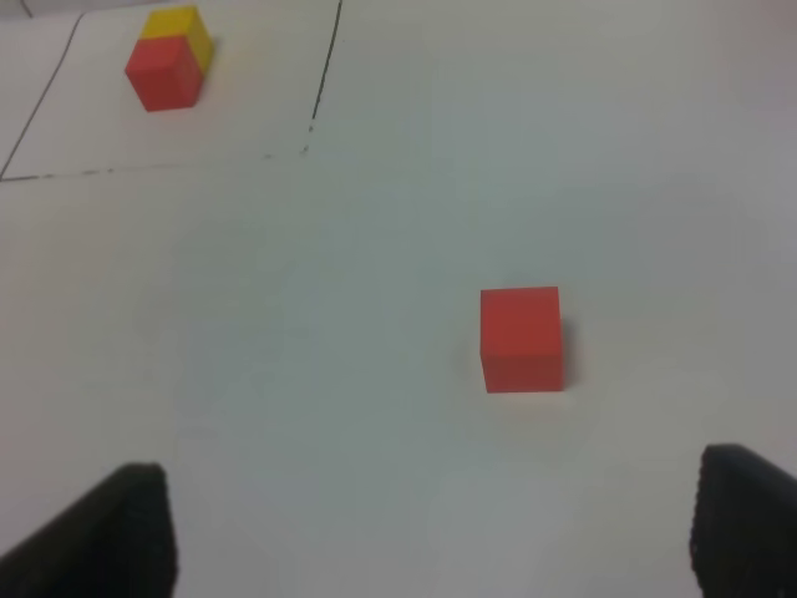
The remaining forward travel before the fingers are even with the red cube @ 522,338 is 23.6 cm.
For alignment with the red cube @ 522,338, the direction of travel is right.
